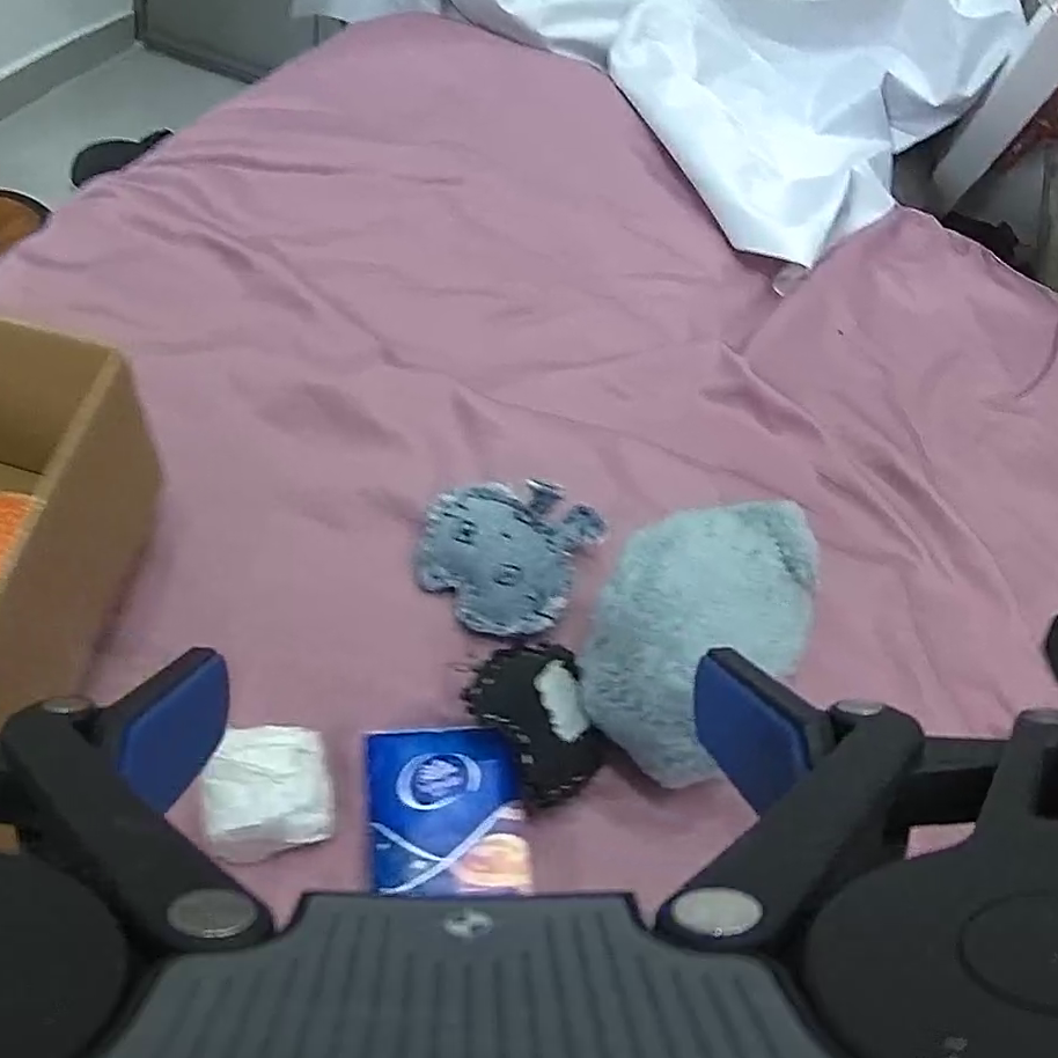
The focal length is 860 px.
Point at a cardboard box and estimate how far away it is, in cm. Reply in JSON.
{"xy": [83, 493], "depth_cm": 25.7}
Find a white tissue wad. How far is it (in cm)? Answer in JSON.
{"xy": [265, 792], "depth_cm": 25.5}
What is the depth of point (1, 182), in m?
1.183
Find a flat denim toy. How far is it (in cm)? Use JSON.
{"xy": [500, 551], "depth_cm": 32.6}
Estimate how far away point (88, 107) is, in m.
1.338
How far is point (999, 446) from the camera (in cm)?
41.5
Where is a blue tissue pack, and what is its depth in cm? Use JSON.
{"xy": [442, 806], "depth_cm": 26.0}
